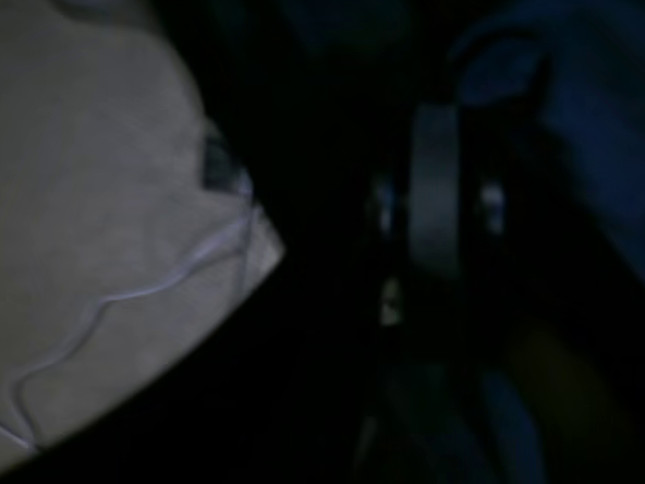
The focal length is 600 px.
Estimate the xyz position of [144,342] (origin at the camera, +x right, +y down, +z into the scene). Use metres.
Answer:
(-0.282, 0.164, 1.090)

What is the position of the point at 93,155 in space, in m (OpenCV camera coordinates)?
(-0.357, -0.143, 1.054)

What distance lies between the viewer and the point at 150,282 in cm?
106.6

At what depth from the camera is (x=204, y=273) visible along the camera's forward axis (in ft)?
3.403

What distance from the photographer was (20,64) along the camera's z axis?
1063mm

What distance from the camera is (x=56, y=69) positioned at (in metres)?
1.047

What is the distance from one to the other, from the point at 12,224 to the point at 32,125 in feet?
0.550

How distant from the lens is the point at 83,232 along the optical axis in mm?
1082

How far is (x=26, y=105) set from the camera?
1.073 meters

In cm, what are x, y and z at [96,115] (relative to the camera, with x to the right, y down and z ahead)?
(-35.0, -20.7, 104.1)

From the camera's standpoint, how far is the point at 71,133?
1059mm

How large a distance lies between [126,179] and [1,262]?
0.269 m

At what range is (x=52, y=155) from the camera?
1.074 metres

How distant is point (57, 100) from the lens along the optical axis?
3.464 feet
